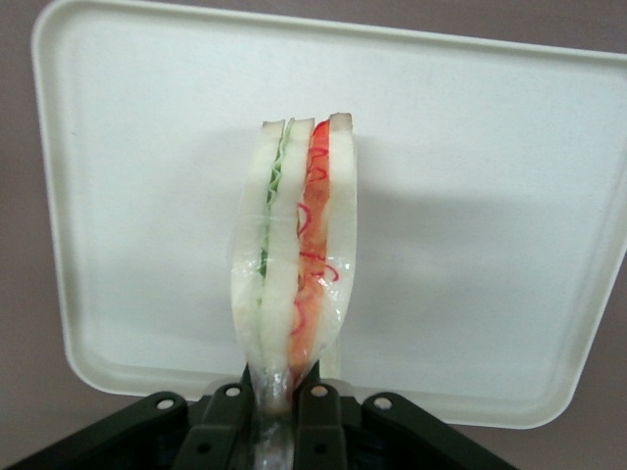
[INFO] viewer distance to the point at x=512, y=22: 219 millimeters
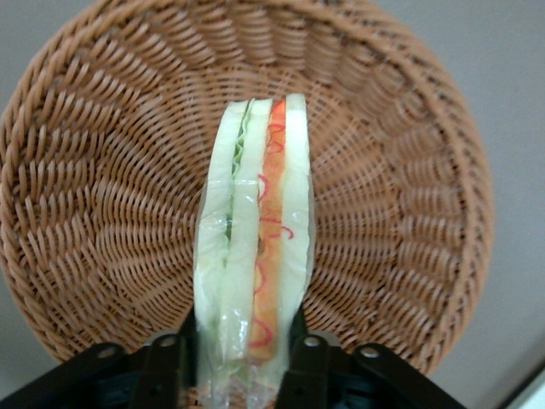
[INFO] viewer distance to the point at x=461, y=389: 273 millimeters
